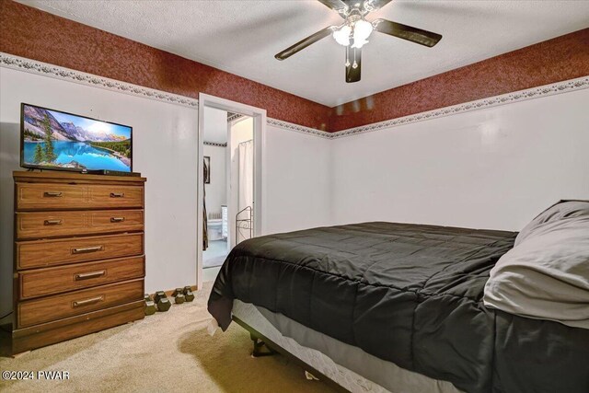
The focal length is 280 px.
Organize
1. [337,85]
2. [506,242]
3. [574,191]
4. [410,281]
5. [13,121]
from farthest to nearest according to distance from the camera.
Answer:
1. [337,85]
2. [574,191]
3. [13,121]
4. [506,242]
5. [410,281]

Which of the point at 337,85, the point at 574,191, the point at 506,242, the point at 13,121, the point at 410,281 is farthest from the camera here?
the point at 337,85

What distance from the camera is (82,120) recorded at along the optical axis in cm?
216

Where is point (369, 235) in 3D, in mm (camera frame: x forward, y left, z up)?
(1993, -538, -277)

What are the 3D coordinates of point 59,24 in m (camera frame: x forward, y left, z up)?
(2.28, 1.93, 1.41)

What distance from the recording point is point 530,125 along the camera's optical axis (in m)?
2.71

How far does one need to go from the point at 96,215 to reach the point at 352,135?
3.40 metres

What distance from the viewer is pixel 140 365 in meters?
1.65

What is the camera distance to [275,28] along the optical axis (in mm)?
2467

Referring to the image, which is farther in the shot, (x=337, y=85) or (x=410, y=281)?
(x=337, y=85)

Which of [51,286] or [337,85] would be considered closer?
[51,286]

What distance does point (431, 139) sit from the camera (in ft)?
11.1

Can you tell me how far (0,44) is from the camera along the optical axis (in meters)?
2.04

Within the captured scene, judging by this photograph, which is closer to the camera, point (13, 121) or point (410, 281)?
point (410, 281)

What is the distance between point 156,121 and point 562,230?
303 cm

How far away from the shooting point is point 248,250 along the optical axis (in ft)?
5.53

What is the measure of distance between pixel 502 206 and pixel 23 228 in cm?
399

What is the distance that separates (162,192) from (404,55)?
2.87 meters

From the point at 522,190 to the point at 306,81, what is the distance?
2680 millimetres

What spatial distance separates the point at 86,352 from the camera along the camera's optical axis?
1766 mm

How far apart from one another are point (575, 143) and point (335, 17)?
240cm

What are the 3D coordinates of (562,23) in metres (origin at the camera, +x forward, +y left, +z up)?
(2.38, -2.30, 1.48)

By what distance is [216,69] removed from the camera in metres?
3.20
